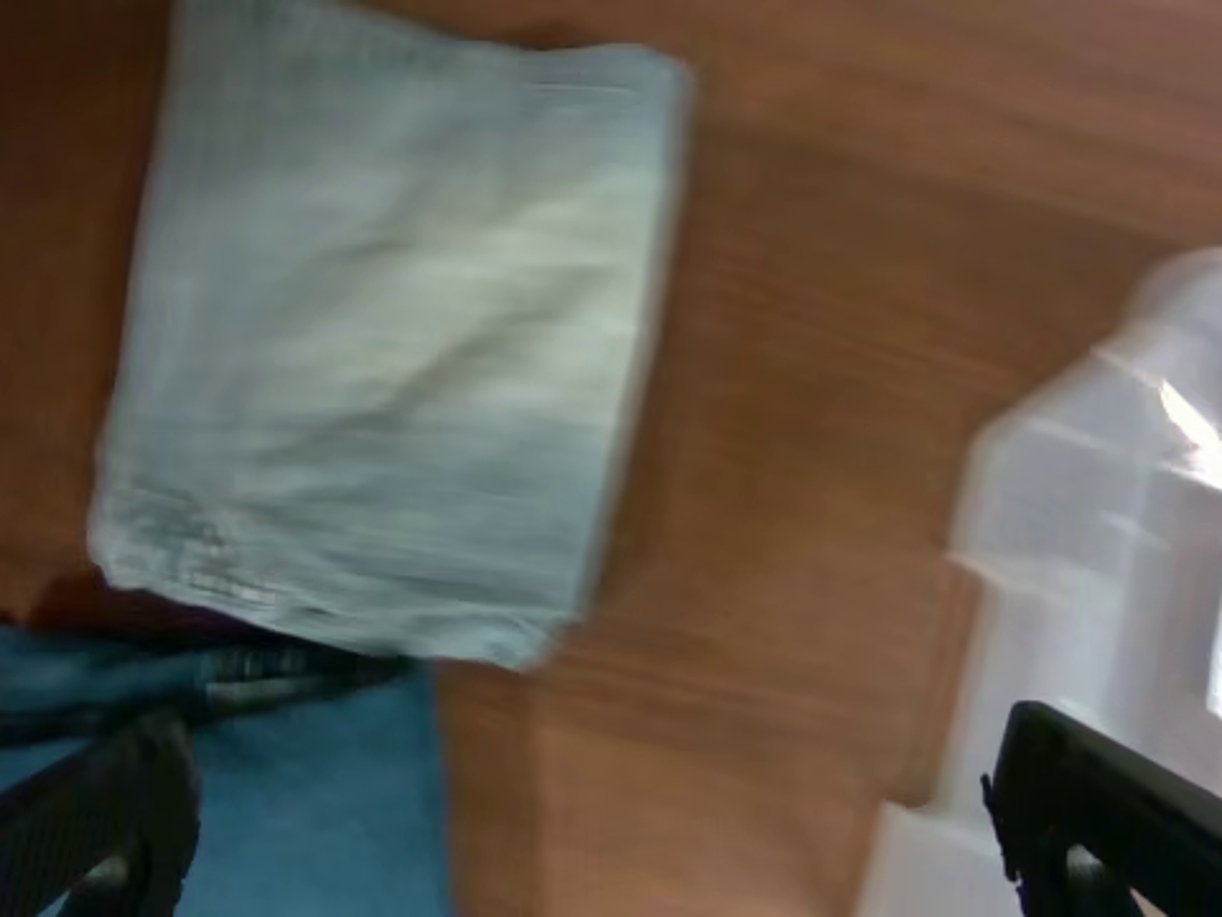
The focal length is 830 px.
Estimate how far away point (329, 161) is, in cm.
31.3
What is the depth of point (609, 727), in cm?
33.2
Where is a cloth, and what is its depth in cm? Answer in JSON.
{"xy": [406, 207], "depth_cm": 31.3}
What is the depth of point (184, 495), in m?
0.291
